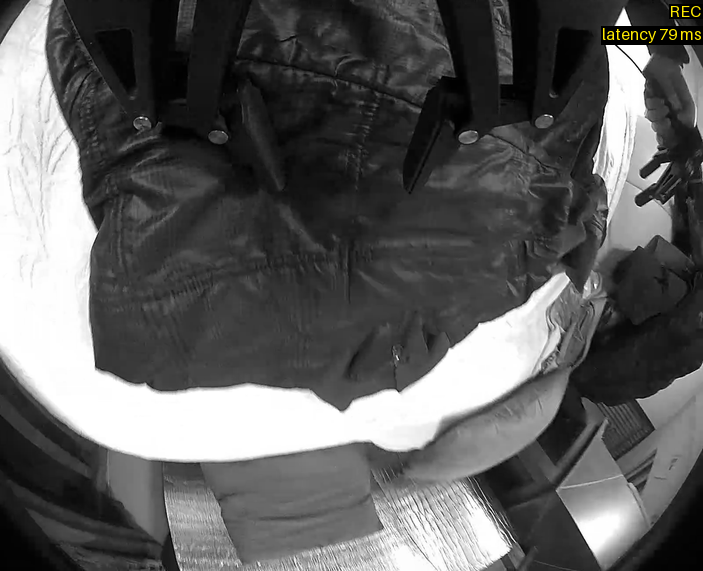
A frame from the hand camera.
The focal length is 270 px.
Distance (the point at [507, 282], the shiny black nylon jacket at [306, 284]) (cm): 23.7
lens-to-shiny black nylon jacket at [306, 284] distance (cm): 17.2
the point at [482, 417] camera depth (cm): 39.0
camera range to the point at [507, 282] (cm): 27.6
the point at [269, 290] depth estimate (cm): 16.3
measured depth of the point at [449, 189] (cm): 17.2
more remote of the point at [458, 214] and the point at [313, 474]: point at [313, 474]
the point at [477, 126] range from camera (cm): 6.8
